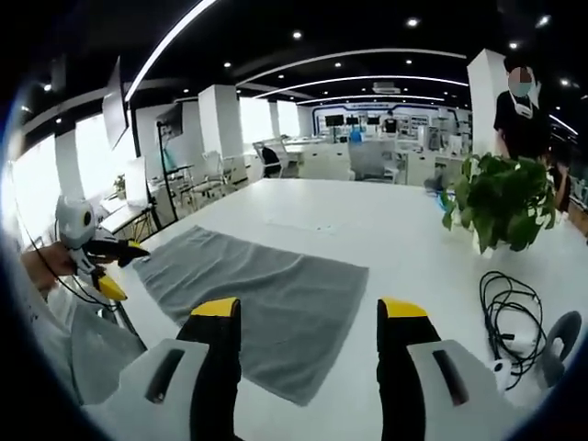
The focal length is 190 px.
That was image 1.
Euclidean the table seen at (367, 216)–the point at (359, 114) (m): 6.05
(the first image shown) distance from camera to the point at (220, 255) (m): 0.53
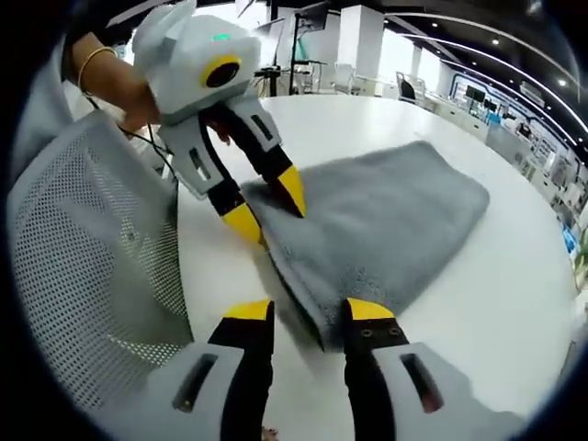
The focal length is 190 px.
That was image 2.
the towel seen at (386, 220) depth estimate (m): 0.17
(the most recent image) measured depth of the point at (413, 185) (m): 0.22
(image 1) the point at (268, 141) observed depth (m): 2.93
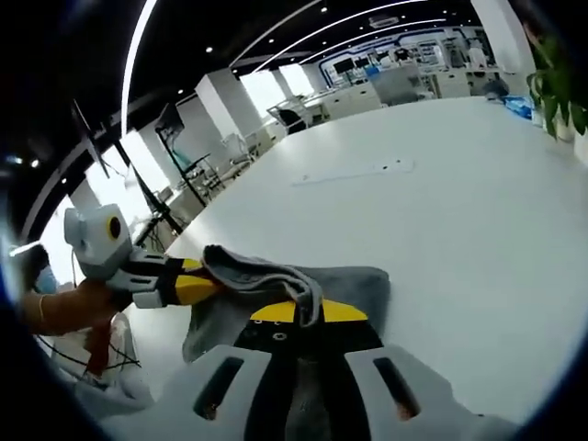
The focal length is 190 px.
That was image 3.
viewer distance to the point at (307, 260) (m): 0.26
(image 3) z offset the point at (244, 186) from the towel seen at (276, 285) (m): 0.55
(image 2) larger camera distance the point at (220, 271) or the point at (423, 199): point at (423, 199)
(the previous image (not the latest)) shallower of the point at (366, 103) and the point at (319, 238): point at (319, 238)
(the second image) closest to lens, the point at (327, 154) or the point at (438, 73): point at (327, 154)
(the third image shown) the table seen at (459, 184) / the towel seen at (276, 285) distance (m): 0.29
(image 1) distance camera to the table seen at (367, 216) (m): 0.69
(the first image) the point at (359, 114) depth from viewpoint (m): 5.53
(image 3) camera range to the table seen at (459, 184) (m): 0.22
